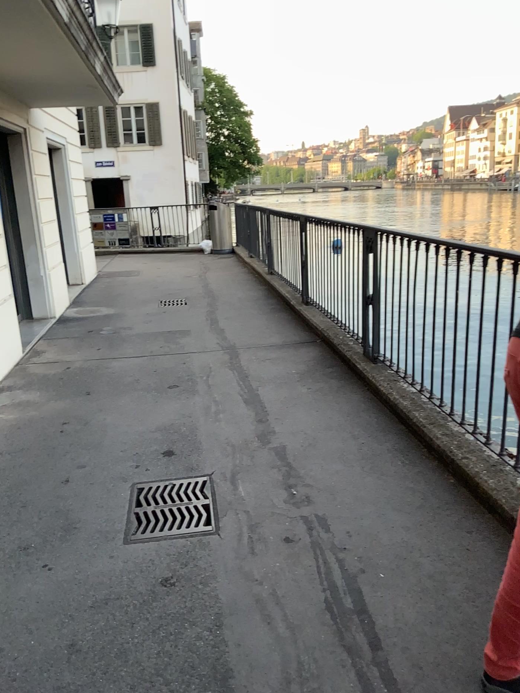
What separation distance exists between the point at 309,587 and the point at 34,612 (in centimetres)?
101

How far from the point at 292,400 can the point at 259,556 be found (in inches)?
70.9

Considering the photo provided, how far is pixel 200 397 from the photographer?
4.26 m

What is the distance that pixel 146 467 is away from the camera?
327cm

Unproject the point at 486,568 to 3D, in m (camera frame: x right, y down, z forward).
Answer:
(0.87, 0.85, 2.29)

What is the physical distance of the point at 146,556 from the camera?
248cm

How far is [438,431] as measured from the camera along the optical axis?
10.5 feet

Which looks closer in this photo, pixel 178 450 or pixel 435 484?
pixel 435 484

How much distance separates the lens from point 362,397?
4222 millimetres

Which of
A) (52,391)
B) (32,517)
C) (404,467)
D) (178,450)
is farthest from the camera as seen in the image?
(52,391)

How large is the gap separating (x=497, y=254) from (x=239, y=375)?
2432mm

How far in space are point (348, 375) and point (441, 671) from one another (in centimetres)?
302

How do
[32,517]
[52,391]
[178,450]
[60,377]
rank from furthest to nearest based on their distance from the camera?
[60,377] > [52,391] > [178,450] > [32,517]

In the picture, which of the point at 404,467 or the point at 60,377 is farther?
the point at 60,377

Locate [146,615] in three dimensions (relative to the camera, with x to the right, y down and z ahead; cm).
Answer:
(-40, 96, 213)

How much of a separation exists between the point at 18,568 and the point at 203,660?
0.96 metres

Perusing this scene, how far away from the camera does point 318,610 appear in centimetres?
211

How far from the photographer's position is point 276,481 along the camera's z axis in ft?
10.0

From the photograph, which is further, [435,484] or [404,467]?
[404,467]

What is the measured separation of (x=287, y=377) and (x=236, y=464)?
1.45 meters

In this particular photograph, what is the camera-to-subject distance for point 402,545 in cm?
246

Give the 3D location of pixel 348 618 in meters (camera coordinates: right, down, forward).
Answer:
(0.31, 0.94, 2.06)

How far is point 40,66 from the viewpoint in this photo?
461cm
